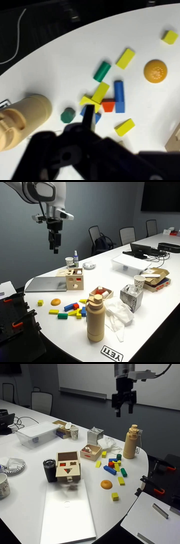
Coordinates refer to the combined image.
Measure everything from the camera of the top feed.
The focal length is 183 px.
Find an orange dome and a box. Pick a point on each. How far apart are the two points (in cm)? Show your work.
Orange dome: pixel (155, 71), depth ≈ 54.4 cm
Box: pixel (174, 145), depth ≈ 55.3 cm
Difference across the image ≈ 22.9 cm
Depth difference = 55.3 − 54.4 = 0.9 cm
Total distance = √(difference across the image² + depth difference²) = √(22.9² + 0.9²) = 22.9 cm
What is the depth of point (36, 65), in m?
0.570
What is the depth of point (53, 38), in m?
1.350
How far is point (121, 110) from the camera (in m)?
0.562
